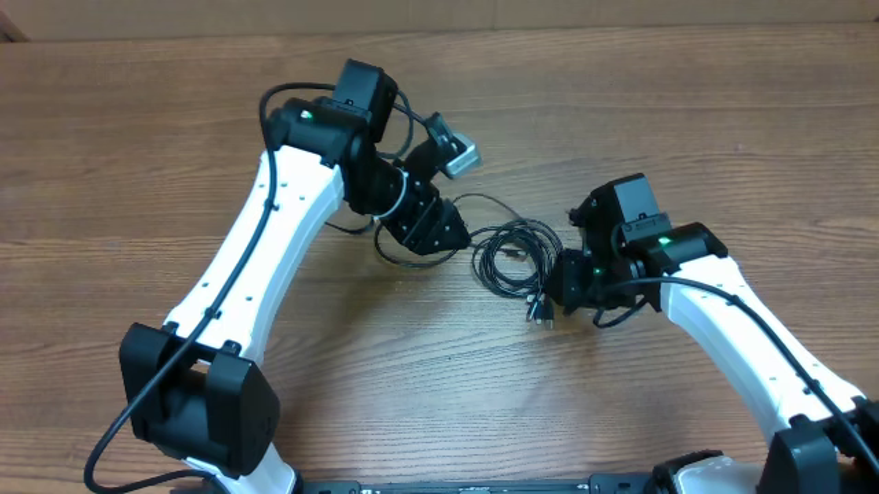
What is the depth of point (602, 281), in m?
0.708
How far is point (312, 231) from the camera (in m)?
0.516
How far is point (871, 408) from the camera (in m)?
0.423
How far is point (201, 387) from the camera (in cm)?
47.6
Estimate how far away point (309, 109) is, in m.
0.537
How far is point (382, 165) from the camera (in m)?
0.635
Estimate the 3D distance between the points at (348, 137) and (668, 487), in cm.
51.7
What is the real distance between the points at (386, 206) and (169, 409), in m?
0.283
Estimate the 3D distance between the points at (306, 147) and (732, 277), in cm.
37.9
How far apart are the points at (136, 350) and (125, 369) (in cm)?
2.0
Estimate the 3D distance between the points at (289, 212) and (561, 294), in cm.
37.3
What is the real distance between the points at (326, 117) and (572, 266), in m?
0.358
